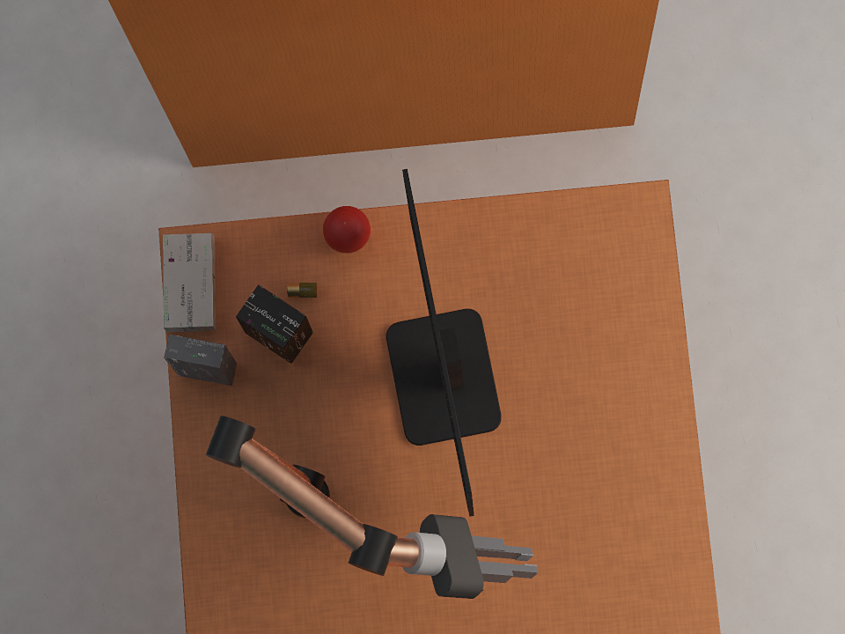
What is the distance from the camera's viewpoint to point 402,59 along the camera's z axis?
13.705 feet

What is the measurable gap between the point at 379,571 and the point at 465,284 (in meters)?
0.70

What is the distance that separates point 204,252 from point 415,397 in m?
0.45

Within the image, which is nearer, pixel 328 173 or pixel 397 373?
pixel 397 373

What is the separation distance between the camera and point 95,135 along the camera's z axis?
478.2 centimetres

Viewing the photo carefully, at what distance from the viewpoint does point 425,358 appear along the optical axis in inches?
155.55

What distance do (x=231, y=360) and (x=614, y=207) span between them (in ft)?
2.37

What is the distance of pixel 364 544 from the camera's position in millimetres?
3465

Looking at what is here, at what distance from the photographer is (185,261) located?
3970mm

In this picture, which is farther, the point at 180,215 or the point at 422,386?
the point at 180,215

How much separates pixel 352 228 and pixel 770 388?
3.672 ft

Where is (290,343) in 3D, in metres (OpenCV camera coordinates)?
(-0.224, 0.045, 3.849)

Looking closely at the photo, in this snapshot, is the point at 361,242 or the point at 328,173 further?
the point at 328,173

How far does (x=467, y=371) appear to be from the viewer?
3.94 m

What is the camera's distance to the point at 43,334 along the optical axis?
185.09 inches

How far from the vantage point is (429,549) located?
351.1 centimetres

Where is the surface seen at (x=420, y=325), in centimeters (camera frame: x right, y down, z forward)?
(-0.4, 1.5, 396.3)

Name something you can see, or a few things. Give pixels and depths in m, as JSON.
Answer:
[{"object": "box", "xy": [275, 324], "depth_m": 3.832}, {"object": "monitor", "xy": [426, 376], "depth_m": 3.945}]
